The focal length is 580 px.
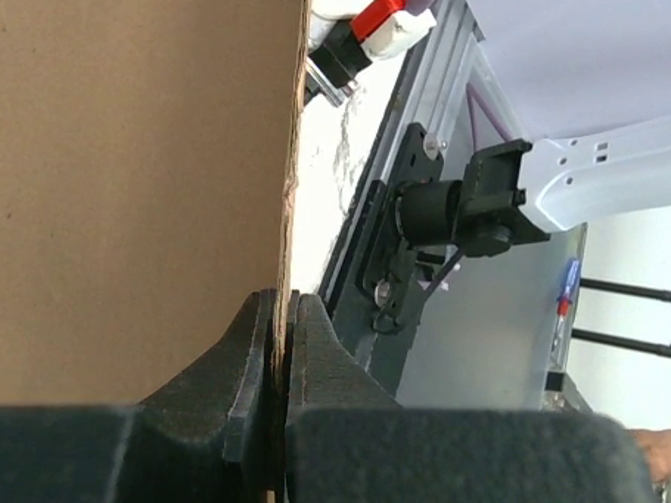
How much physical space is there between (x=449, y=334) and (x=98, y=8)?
0.56 meters

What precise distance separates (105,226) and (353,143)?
15.51 inches

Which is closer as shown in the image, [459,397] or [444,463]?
[444,463]

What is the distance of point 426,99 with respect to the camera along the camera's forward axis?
0.64m

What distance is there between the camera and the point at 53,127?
0.16m

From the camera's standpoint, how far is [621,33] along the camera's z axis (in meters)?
0.68

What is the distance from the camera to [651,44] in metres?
0.68

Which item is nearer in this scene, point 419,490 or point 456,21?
point 419,490

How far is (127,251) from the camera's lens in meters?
0.16

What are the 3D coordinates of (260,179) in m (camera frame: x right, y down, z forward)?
(-0.020, -0.019, 0.152)

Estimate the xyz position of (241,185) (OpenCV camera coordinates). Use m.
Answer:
(-0.025, -0.018, 0.153)

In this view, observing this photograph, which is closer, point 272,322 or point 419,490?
point 419,490

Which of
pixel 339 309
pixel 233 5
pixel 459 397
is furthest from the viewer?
pixel 459 397

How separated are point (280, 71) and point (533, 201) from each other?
351 millimetres

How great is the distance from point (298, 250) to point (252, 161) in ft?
1.05

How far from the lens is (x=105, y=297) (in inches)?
6.25

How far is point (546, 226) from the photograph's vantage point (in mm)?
470

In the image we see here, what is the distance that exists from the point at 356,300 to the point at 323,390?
17.30 inches

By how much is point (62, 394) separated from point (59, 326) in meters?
0.02

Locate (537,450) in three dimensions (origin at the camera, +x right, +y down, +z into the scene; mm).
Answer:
(11, 11, 33)

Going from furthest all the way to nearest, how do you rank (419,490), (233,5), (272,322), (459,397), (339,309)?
1. (459,397)
2. (339,309)
3. (233,5)
4. (272,322)
5. (419,490)

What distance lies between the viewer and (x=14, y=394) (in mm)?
159

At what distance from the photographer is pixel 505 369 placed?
0.78 meters
